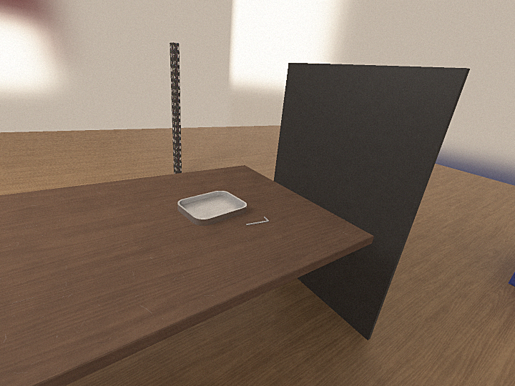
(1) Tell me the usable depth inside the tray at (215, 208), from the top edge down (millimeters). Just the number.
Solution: 17
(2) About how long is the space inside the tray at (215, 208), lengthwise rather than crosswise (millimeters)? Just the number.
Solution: 191
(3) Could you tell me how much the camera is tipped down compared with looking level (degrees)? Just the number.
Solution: 23
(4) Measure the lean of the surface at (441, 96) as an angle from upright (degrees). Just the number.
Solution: 0
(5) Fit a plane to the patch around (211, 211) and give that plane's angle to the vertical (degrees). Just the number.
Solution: 90
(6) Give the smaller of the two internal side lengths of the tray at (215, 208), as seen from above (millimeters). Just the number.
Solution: 151
